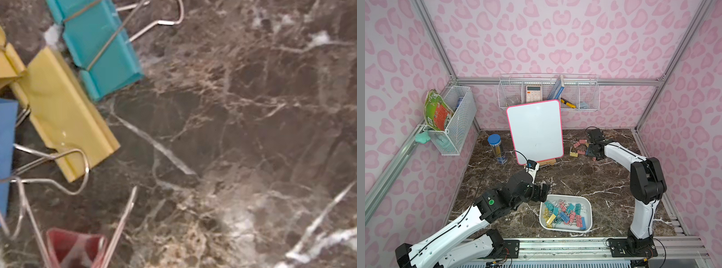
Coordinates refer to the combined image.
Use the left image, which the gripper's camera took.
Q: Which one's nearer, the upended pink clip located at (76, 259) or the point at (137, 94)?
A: The upended pink clip located at (76, 259) is nearer.
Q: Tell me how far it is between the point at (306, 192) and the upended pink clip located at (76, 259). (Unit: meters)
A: The distance is about 0.121 meters.
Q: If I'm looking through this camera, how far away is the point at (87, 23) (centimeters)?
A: 15.7 centimeters from the camera.
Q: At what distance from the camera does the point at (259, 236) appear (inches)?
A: Close to 7.4 inches.
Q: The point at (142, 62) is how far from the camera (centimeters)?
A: That's 17.8 centimeters.
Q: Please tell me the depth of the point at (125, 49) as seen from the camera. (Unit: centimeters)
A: Approximately 15.5 centimeters.
